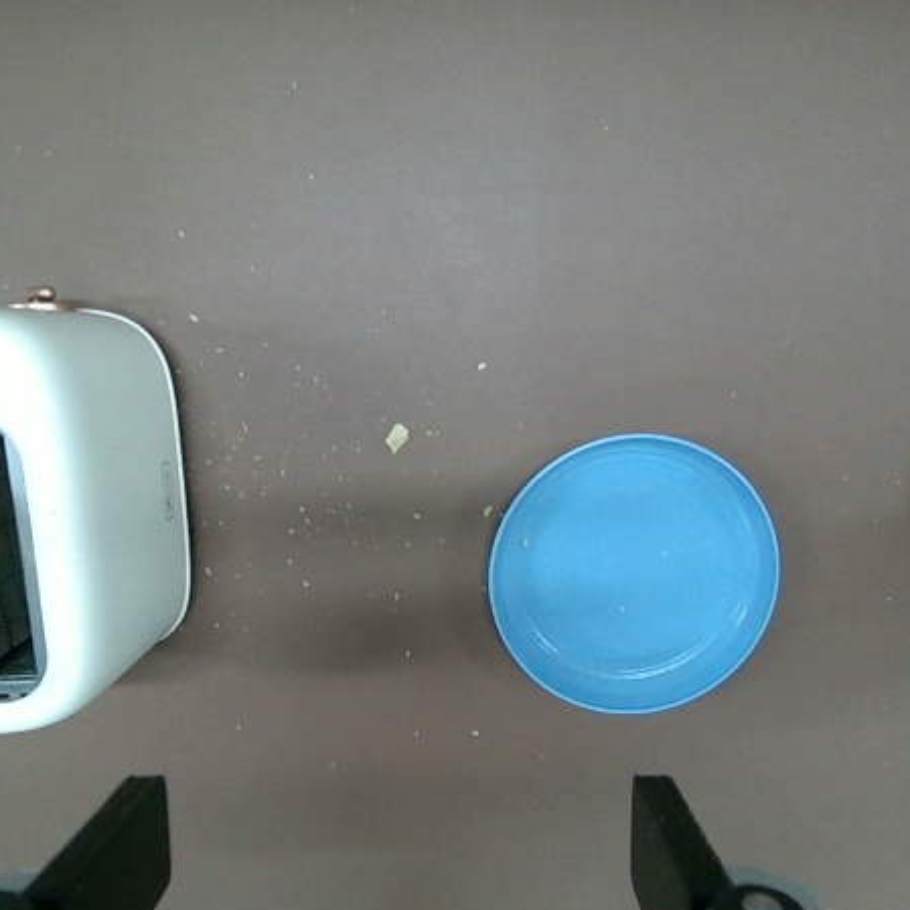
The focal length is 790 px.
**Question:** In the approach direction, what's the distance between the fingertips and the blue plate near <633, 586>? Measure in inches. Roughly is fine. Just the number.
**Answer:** 15

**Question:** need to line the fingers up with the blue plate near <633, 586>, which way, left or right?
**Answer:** right

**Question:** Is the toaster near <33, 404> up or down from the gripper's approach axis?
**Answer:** up

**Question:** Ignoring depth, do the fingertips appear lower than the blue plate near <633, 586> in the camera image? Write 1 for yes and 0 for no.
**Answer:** 1

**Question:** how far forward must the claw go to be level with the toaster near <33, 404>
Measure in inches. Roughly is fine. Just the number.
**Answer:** 9

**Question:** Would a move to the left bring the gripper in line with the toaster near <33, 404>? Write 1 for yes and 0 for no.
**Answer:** 1

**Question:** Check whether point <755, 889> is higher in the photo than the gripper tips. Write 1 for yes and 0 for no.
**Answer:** 0

